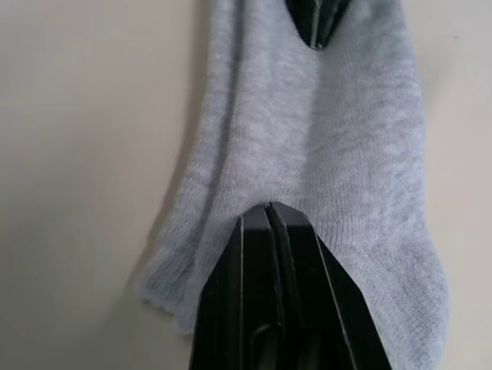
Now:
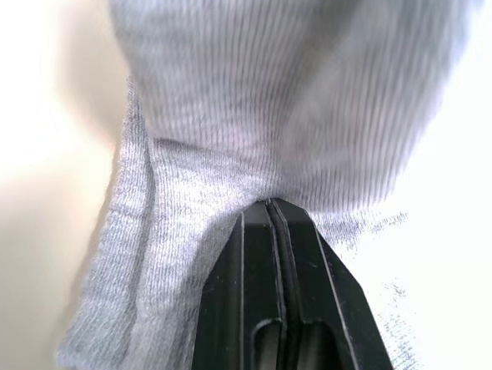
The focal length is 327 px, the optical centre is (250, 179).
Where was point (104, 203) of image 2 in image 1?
[172, 186]
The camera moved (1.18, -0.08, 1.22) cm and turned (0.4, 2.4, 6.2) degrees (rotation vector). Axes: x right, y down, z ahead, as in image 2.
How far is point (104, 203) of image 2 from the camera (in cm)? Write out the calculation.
In image 1: (172, 186)
Lens distortion: small
Corrected for the turn = (172, 186) rotated by (-0.4, -2.4, -6.2) degrees = (159, 198)
Disparity in x = 159 - 104 = 55 px
Pixels from centre = 159 - 250 = -91 px
Depth = (focal length * move right - pixels from centre * move ahead) / disparity = (327 * 1.18 - (-91) * 1.22) / 55 = (385.86 - (-111.02)) / 55 = 496.88 / 55 = 9.0 cm
